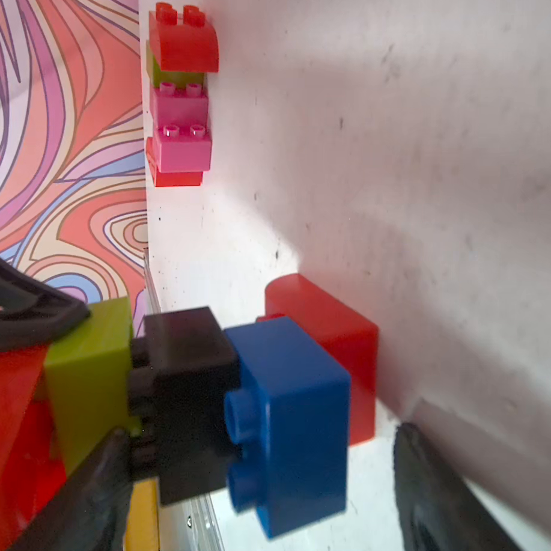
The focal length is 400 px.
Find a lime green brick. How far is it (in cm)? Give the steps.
Location: (88, 359)
Endpoints: (47, 389), (126, 383)
Apparent span = sqrt((126 - 47)^2 + (389 - 383)^2) = 79 px
Actual span ≈ 1.8 cm
Depth = focal length * actual span / apparent span = 400 * 1.8 / 79 = 9.1 cm
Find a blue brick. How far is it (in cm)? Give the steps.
Location: (288, 411)
Endpoints: (226, 427), (347, 428)
Apparent span = sqrt((347 - 226)^2 + (428 - 427)^2) = 121 px
Actual span ≈ 2.6 cm
Depth = focal length * actual span / apparent span = 400 * 2.6 / 121 = 8.6 cm
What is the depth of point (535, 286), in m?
0.07
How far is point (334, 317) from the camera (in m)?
0.12
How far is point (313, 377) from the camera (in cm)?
8.4
